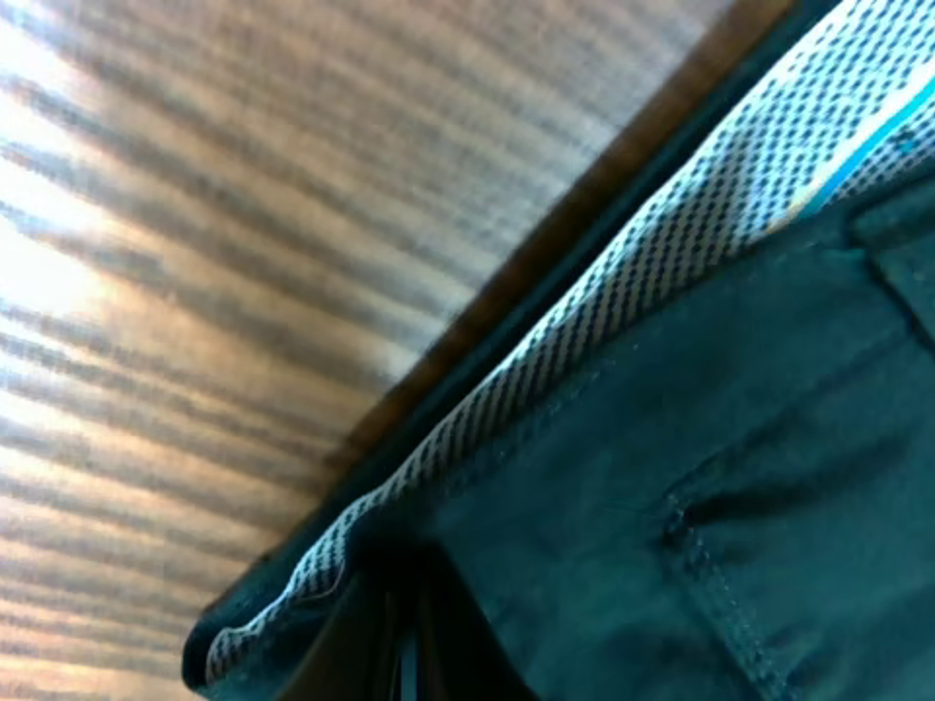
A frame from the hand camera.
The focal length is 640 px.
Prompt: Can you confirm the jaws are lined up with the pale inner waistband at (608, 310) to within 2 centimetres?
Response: No.

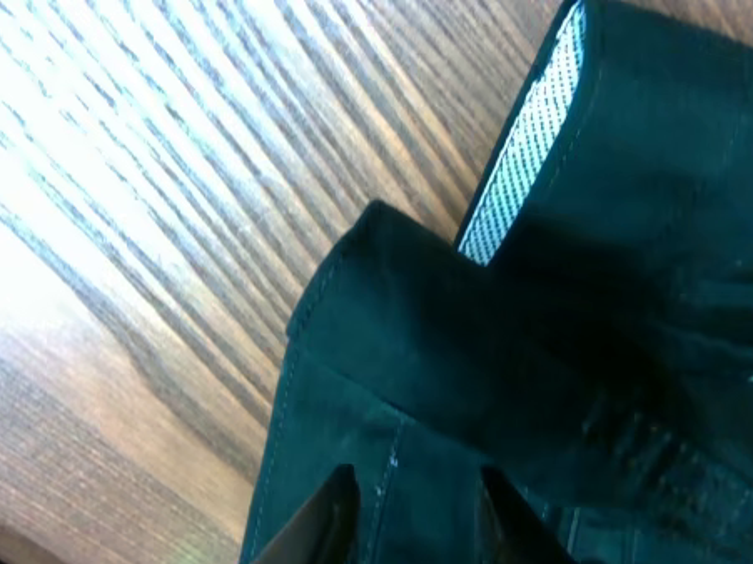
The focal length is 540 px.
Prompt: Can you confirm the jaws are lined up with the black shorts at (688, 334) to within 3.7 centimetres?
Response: No.

